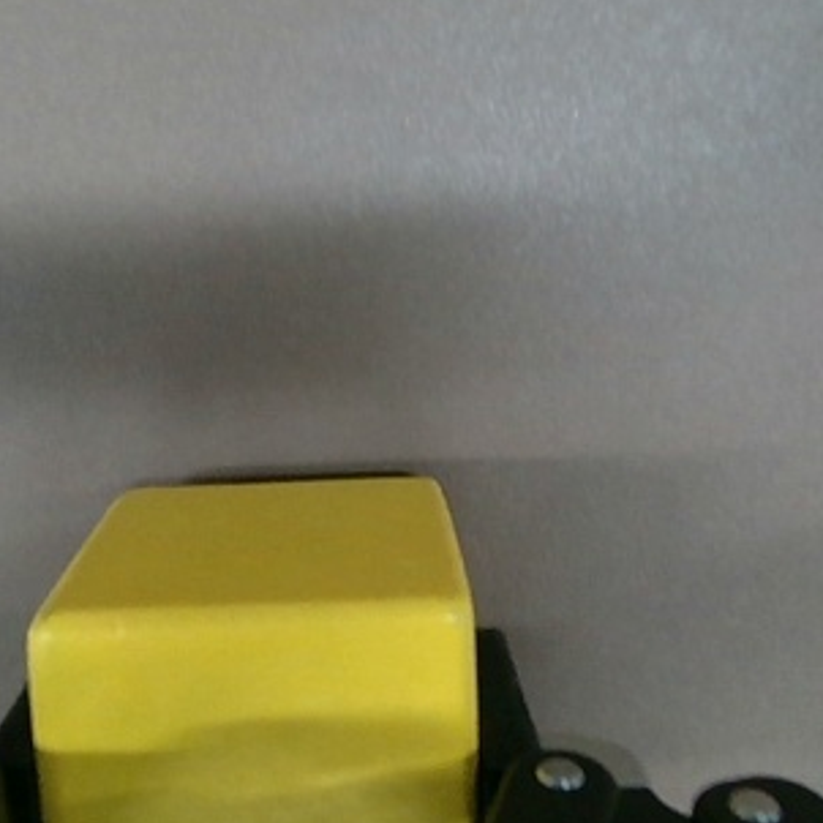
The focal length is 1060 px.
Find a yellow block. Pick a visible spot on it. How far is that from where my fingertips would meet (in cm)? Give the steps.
Where the fingertips would meet: pixel (280, 679), depth ≈ 16.4 cm
Yellow block: pixel (254, 652), depth ≈ 11.7 cm
Forward = object depth - fingertip depth = 11.7 - 16.4 = -4.7 cm
Right of the fingertips ≈ 0.0 cm
Down from the fingertips ≈ -2.0 cm
Total distance = √(forward² + right² + down²) = √((-4.7)² + 0.0² + (-2.0)²) = 5.1 cm
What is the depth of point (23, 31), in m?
0.162
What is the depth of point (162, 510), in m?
0.153
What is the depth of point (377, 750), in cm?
11.7
